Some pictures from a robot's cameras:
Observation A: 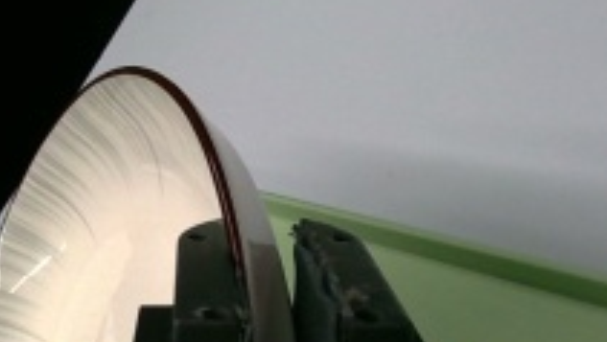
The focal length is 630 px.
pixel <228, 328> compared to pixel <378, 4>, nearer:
pixel <228, 328>
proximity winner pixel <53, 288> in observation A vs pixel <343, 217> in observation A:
pixel <53, 288> in observation A
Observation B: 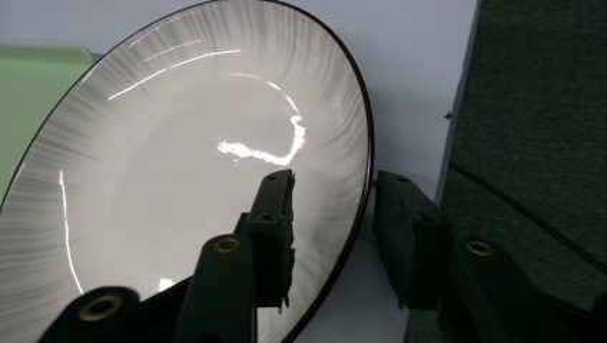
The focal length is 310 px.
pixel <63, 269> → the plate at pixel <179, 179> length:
6.9 cm
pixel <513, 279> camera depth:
5.7 cm
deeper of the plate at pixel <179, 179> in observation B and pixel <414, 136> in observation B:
the plate at pixel <179, 179> in observation B
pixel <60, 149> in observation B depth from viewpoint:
16.8 cm
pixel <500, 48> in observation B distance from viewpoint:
77.4 cm
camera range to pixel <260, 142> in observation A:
37.7 cm
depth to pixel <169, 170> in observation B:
16.2 cm
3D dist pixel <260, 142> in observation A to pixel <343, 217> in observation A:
10.4 cm
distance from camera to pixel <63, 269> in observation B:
15.0 cm
